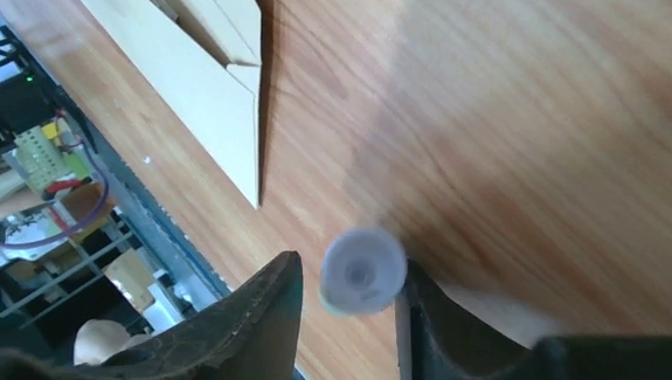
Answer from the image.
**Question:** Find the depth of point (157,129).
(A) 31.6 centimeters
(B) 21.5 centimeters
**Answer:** A

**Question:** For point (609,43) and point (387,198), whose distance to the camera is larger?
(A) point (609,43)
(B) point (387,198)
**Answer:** B

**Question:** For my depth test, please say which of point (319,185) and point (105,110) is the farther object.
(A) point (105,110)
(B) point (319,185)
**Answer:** A

